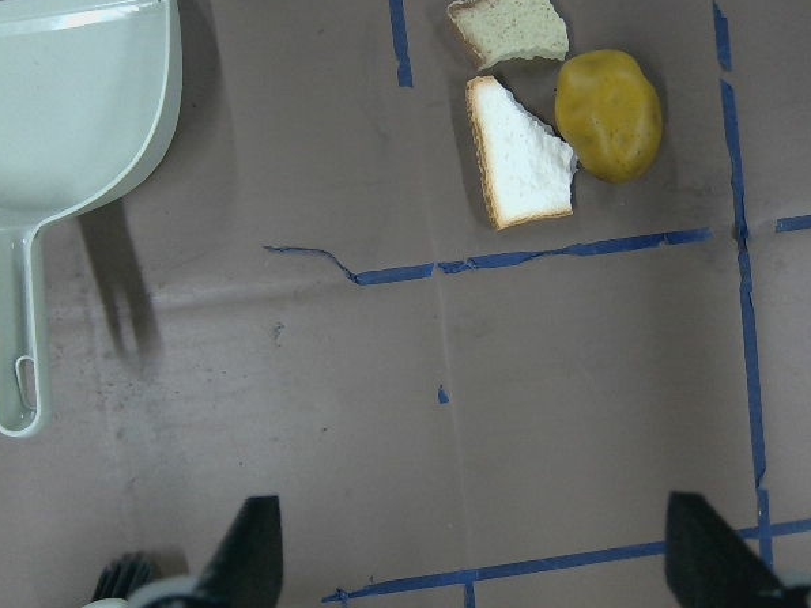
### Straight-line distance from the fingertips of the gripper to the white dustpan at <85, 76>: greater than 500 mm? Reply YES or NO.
NO

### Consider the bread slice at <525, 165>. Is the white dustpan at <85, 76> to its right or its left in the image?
Left

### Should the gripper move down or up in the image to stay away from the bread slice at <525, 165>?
Down

